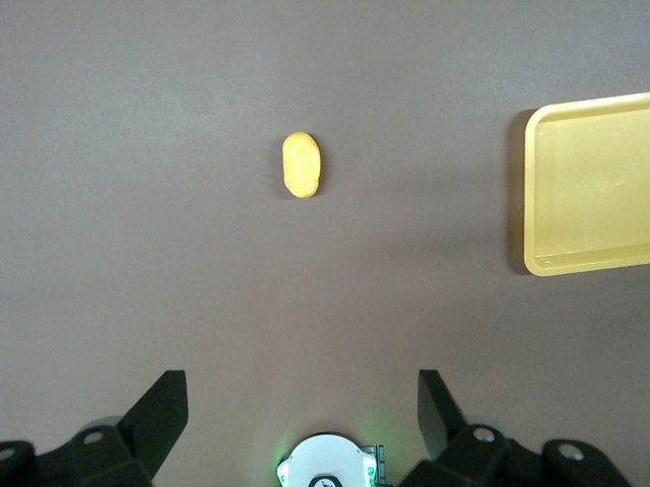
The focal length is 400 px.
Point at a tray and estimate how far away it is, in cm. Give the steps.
Pixel: (587, 147)
Edge pixels: (587, 100), (587, 270)
Span in the image = 270 - 100 = 170 px
Real span ~ 26.0 cm
Depth = focal length * real span / span in the image = 400 * 26.0 / 170 = 61.2 cm
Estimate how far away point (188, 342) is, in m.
0.675
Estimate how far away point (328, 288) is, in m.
0.652
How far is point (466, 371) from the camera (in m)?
0.691
